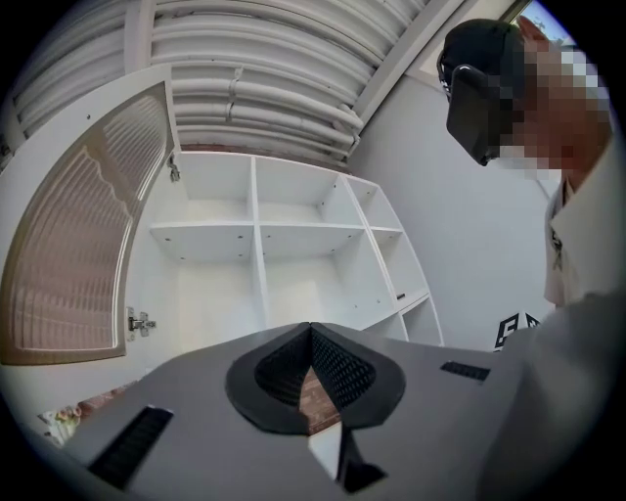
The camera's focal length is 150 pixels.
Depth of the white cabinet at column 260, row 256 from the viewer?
328 mm

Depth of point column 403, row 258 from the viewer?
679 mm

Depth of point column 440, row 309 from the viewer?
725 mm

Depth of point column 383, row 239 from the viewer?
707 mm

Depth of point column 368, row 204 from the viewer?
861 mm

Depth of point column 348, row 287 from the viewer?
636 mm

